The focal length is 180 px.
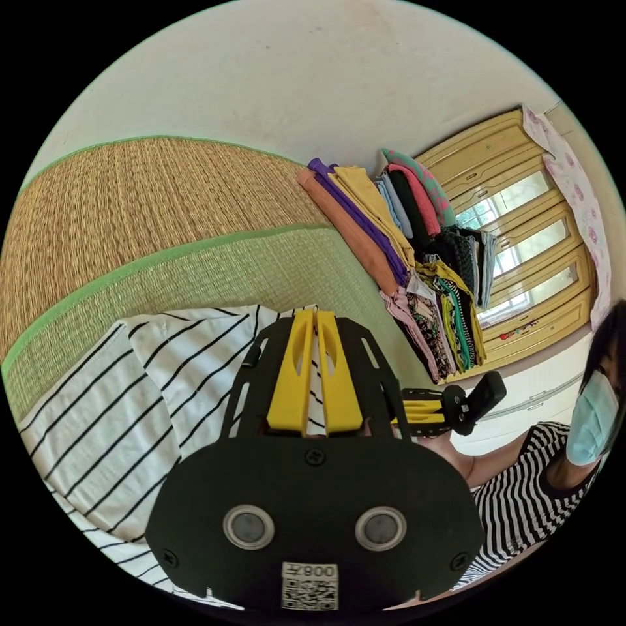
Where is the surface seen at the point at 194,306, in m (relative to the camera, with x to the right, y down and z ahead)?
(-0.168, -0.018, 0.226)

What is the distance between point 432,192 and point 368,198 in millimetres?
668

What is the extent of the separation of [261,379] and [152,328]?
7.64 inches

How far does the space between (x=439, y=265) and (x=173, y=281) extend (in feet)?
2.952

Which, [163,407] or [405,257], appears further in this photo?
[405,257]

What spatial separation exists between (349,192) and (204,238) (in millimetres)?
516

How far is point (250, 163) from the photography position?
426mm

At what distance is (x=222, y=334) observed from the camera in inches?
9.49

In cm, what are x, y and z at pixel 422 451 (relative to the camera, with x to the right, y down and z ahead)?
(3.6, 4.4, 4.5)

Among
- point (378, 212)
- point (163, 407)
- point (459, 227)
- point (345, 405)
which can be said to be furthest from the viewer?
point (459, 227)

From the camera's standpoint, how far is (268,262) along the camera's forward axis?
0.354m

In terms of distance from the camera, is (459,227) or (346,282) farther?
(459,227)

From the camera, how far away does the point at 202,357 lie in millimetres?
211

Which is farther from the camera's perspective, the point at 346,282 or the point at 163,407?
the point at 346,282

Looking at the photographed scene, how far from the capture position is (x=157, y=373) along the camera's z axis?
16.3cm

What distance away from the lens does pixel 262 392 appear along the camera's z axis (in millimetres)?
72

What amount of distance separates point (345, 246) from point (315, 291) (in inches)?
12.36

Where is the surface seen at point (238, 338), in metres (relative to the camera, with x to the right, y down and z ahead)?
(-0.111, 0.030, 0.258)

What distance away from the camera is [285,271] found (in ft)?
1.241

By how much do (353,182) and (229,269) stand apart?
0.572 meters

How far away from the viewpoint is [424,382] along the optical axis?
2.405 feet

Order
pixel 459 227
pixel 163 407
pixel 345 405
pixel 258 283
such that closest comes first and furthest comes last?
1. pixel 345 405
2. pixel 163 407
3. pixel 258 283
4. pixel 459 227

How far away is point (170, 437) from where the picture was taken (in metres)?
0.147
